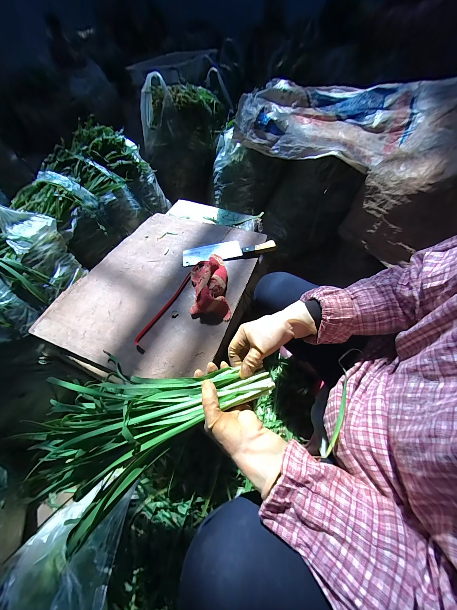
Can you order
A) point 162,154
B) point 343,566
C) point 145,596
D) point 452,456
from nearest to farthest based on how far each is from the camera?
point 452,456, point 343,566, point 145,596, point 162,154

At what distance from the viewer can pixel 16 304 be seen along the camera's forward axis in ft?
1.786

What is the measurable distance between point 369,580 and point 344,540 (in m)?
0.029

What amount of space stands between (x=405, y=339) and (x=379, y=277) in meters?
0.121

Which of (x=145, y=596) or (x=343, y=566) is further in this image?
(x=145, y=596)

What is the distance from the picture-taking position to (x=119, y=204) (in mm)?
797

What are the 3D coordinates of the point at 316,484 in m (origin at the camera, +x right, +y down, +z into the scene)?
(0.109, 0.221, 0.258)

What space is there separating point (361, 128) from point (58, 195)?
1.047 metres

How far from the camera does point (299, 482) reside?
9.92 inches

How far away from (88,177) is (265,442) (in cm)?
98.9

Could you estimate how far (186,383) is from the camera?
1.095ft

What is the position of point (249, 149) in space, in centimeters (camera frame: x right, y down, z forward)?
(8.0, -59.4, 80.4)

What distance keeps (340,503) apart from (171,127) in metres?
1.294

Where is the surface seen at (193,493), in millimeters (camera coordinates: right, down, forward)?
(-87, 473, 526)

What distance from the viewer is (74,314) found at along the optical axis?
54.6cm

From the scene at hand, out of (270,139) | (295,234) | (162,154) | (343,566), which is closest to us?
(343,566)

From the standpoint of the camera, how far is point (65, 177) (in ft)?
2.403

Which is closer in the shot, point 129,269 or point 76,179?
point 129,269

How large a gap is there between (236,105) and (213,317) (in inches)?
47.07

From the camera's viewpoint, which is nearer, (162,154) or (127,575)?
(127,575)

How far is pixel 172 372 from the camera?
44.7 cm

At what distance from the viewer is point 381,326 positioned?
1.124 ft

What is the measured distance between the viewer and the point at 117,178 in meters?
0.806
